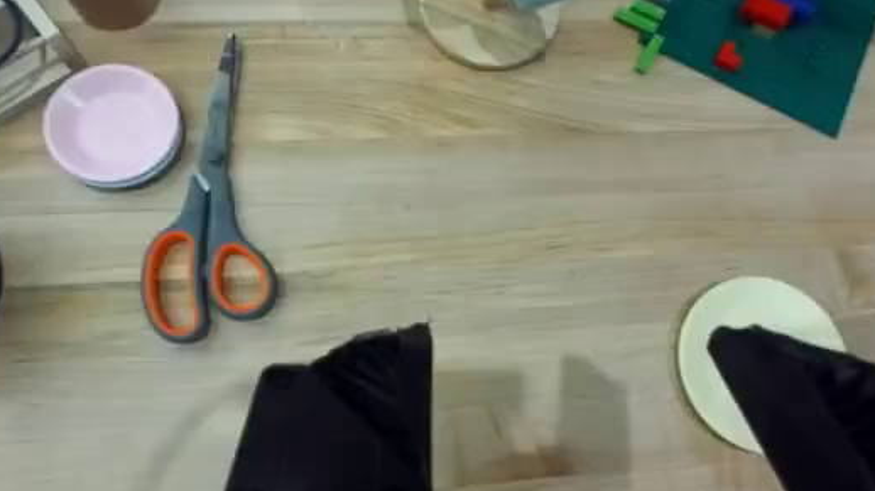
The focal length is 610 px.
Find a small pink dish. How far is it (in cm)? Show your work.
Position in the image: (110, 124)
Opposite edges: (43, 126), (183, 126)
Size in pixels = 183 − 43 = 140 px
True size ≈ 8.4 cm
Distance = focal length × true size / size in pixels = 610 × 8.4 / 140 = 36.6 cm
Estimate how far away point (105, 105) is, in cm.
39.2
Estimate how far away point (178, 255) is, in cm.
38.2
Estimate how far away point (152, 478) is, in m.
0.35
